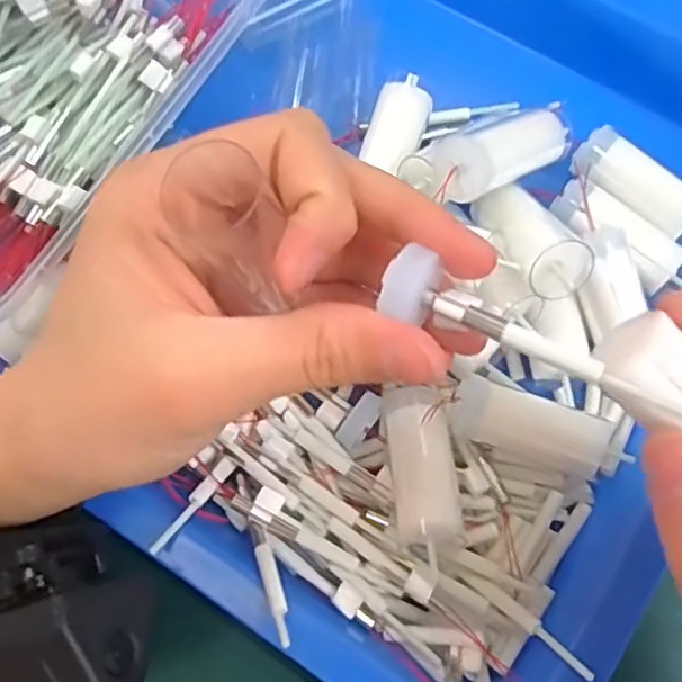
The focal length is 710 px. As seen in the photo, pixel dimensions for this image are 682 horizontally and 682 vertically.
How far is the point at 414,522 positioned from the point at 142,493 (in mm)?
89

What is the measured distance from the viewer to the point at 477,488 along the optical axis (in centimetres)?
23.5

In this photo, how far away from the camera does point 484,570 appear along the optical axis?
22.5 cm

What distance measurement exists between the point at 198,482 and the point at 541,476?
11.5cm

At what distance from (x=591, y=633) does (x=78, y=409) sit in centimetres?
15.8

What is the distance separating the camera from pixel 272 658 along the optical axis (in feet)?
0.760

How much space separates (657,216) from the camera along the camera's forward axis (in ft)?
0.845

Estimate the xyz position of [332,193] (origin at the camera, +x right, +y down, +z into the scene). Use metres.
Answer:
(-0.002, -0.032, 0.152)

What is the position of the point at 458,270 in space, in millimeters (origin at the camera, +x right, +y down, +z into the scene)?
(26, -16, 158)

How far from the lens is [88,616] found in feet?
0.601

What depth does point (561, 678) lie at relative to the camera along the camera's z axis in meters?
0.205

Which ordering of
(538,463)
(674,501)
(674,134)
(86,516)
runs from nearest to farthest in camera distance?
1. (674,501)
2. (86,516)
3. (538,463)
4. (674,134)

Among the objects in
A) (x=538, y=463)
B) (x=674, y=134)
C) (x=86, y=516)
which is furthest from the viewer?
(x=674, y=134)

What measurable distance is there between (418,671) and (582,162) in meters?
0.185

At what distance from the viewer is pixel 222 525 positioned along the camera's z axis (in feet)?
0.773

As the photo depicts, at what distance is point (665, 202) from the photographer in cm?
25.7

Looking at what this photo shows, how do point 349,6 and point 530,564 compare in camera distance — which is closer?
point 530,564

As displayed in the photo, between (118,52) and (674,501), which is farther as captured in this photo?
(118,52)

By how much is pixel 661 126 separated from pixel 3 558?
11.14 inches

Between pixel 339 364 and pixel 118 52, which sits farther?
pixel 118 52

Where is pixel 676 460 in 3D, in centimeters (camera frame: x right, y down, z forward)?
(6.9, 2.4, 14.5)

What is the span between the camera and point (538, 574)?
23.1 centimetres

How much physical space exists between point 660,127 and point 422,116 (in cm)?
10.4
